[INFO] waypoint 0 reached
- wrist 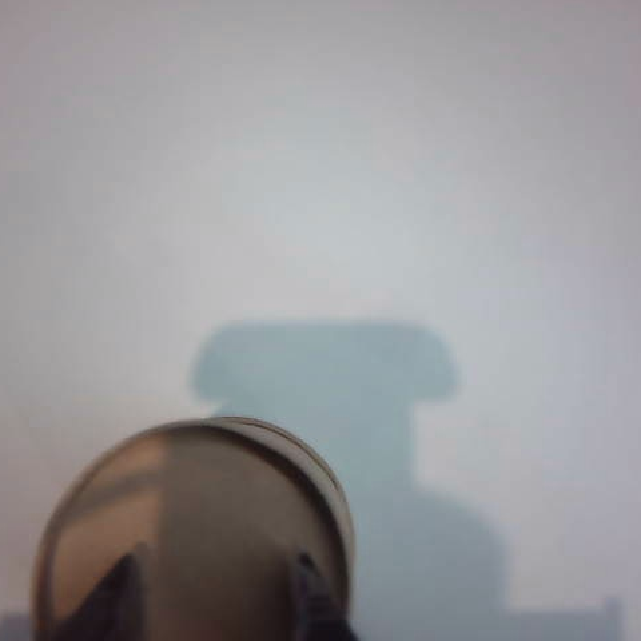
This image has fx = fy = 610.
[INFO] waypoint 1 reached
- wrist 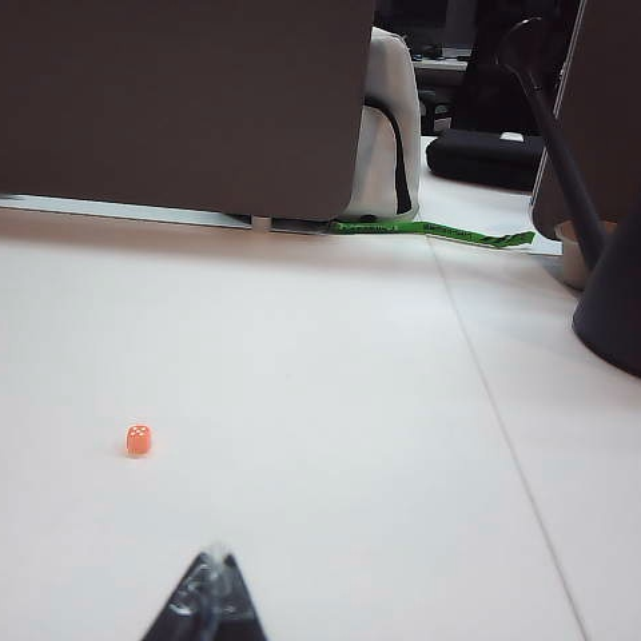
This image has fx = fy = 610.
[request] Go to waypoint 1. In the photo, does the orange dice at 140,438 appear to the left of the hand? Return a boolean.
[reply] true
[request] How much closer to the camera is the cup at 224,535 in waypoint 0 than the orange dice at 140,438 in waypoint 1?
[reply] 248 mm
